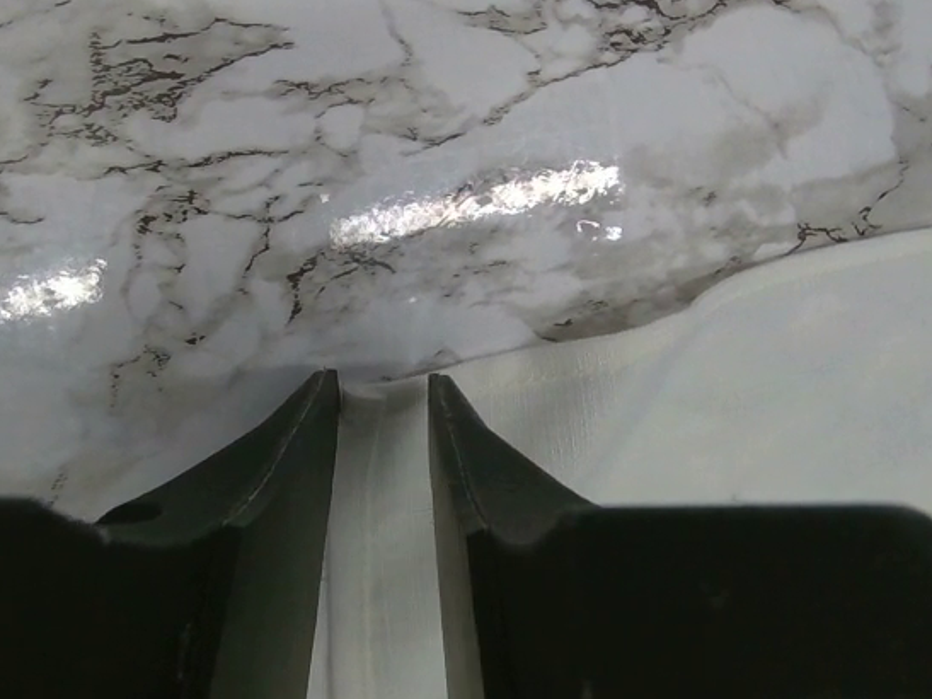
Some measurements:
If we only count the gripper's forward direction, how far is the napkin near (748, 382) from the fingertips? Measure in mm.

Roughly 25 millimetres ahead of the tips.

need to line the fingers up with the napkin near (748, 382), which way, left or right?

Looks like right.

